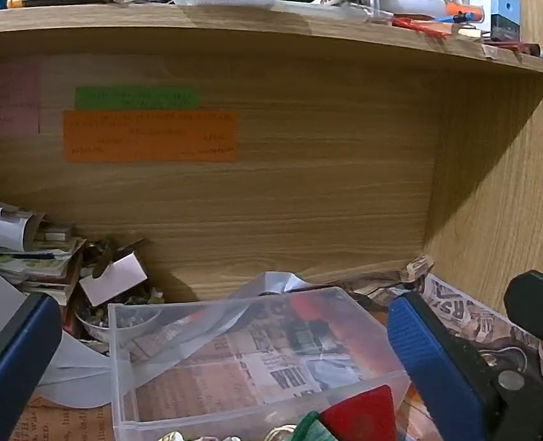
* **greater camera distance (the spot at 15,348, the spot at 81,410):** spot at 81,410
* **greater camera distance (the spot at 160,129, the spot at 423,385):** spot at 160,129
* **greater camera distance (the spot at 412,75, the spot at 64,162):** spot at 412,75
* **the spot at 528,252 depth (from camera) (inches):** 15.9
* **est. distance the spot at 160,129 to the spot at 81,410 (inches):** 12.6
